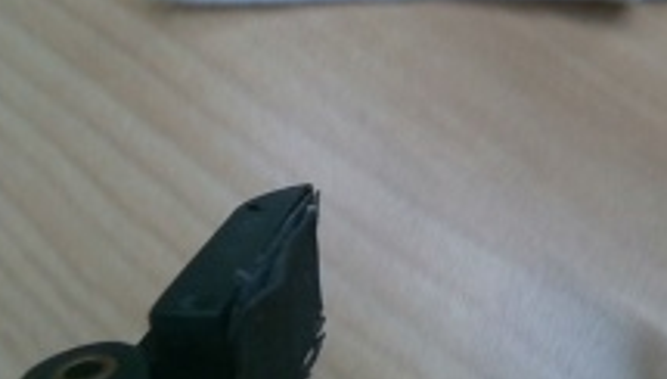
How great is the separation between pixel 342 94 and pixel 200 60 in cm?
4.0

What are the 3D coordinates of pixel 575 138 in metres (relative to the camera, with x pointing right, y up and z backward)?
(0.055, 0.012, -0.147)

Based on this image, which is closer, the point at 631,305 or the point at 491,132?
the point at 631,305

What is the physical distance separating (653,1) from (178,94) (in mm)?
121

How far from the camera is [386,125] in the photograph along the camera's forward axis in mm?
159

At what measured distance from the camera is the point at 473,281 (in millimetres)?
138

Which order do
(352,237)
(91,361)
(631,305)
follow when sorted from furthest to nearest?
(352,237) > (631,305) > (91,361)

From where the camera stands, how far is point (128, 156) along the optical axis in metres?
0.17

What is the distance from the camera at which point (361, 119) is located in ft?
0.53

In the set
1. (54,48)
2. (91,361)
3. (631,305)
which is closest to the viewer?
(91,361)

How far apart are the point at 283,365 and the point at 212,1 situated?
0.427 ft

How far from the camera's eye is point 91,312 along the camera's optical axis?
155mm

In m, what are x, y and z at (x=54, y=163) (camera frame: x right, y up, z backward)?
(-0.065, 0.006, -0.176)

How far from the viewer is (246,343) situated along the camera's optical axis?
0.239ft

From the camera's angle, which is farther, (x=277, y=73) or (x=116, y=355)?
(x=277, y=73)

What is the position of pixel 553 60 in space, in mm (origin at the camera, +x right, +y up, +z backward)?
(53, 31, -157)

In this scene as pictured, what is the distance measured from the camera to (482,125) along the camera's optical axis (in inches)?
6.04

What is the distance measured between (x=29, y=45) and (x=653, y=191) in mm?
164

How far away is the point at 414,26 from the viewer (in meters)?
0.17

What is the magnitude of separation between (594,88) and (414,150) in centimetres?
4.5

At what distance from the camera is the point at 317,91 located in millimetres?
168

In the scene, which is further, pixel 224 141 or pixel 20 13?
pixel 20 13
